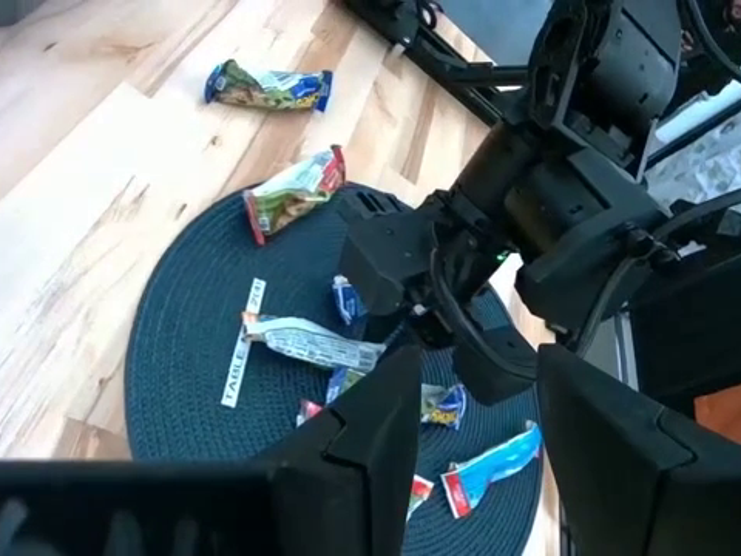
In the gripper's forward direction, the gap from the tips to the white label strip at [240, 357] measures two hundred three millimetres.
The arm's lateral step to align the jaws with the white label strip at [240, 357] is one hundred forty-four millimetres left.
